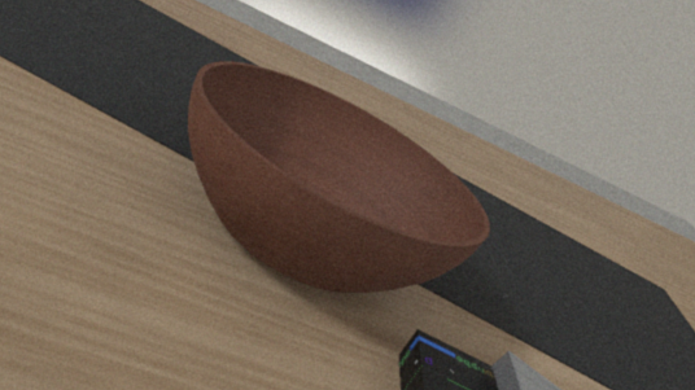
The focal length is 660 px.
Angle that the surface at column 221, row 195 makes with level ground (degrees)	57
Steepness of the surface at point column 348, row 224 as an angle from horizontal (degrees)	85
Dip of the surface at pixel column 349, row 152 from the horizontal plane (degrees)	62
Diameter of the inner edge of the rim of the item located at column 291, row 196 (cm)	13.3
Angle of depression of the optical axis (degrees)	20
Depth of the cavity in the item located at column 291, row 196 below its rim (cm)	4.4
